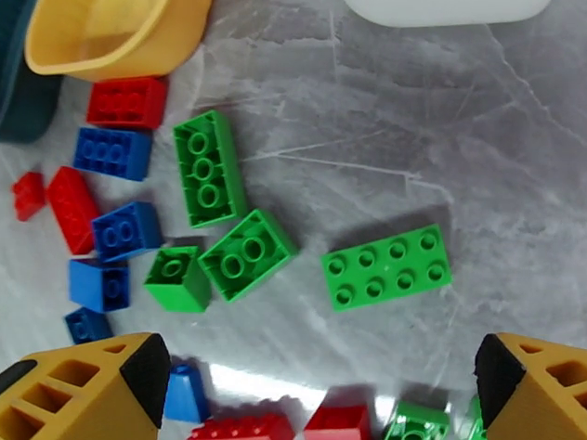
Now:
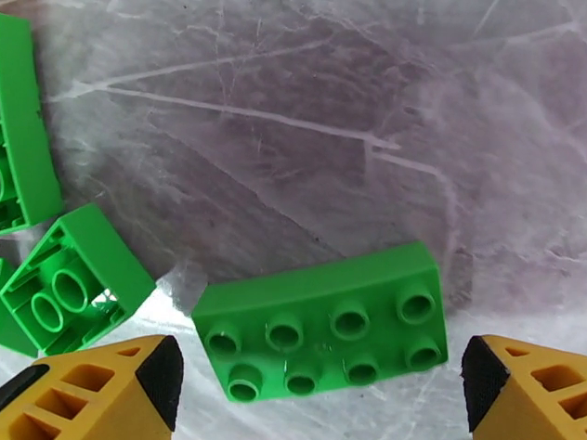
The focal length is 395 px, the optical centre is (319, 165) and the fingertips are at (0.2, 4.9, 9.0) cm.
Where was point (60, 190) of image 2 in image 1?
[247, 205]
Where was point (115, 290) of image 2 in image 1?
[283, 246]
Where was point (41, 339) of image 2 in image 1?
[222, 285]
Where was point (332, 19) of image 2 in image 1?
[386, 119]
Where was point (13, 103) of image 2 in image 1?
[228, 156]
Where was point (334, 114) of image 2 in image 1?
[390, 163]
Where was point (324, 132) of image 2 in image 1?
[385, 172]
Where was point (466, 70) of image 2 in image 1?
[452, 137]
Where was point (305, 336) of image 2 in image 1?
[375, 260]
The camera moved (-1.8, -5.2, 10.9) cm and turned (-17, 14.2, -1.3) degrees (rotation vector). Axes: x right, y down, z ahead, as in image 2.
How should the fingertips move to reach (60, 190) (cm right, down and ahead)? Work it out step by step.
Match in image 1: (247, 205)
Lens distortion: small
Without the rotation = (247, 205) rotated by (17, -14.2, 1.3) degrees = (136, 81)
Shift in y = 81 - 190 = -109 px
Pixels from centre = 81 - 165 = -84 px
Depth = (focal length * move down - pixels from centre * move ahead) / shift = (395 * (-5.2) - (-84) * 10.9) / (-109) = (-2054 - (-915.6)) / (-109) = -1138.4 / (-109) = 10.4 cm
Right of the camera: about -8.2 cm
Down from the camera: about 0.8 cm
Offset = (right, down, depth) - fingertips = (-8.2, 0.8, 10.4) - (0.2, 4.9, 9.0) = (-8.4, -4.1, 1.4) cm
Would closing now pinch that exact spot? no
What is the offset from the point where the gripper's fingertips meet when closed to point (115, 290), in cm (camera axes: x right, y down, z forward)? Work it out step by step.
Match in image 1: (283, 246)
Lens distortion: too large to triangulate
Estimated depth: about 8.7 cm
Right of the camera: about -5.2 cm
Down from the camera: about 3.2 cm
Offset = (right, down, depth) - fingertips = (-5.2, 3.2, 8.7) - (0.2, 4.9, 9.0) = (-5.4, -1.7, -0.3) cm
Would closing now pinch that exact spot? no
